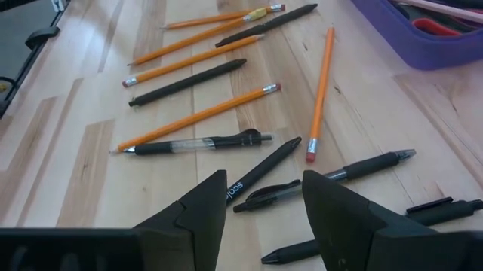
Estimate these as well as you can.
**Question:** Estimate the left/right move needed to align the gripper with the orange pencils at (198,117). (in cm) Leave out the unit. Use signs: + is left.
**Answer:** 5.6

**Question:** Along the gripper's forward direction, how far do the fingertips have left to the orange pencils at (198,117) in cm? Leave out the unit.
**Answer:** 14.3

